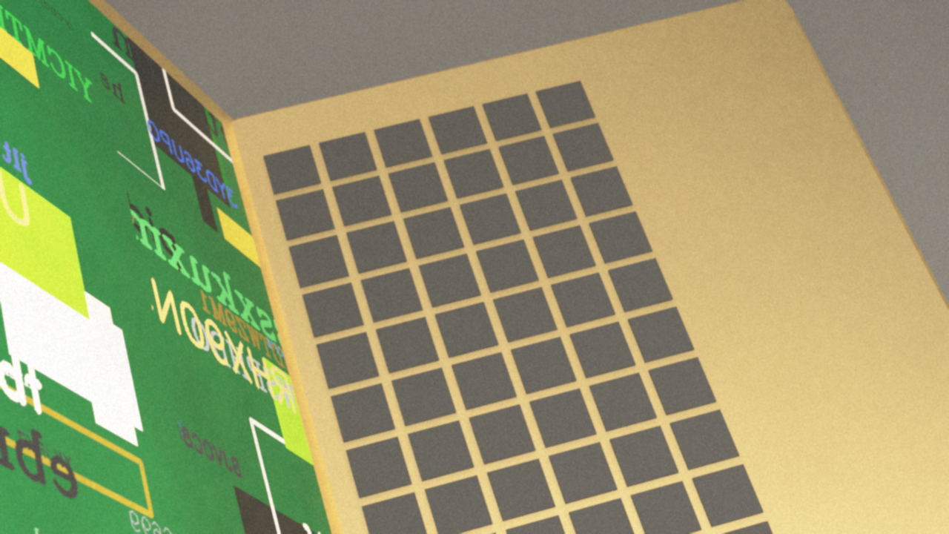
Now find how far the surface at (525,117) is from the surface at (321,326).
10.4 centimetres
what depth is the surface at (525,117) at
56.6 centimetres
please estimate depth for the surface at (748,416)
50.3 centimetres
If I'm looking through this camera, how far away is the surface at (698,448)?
49.7 centimetres
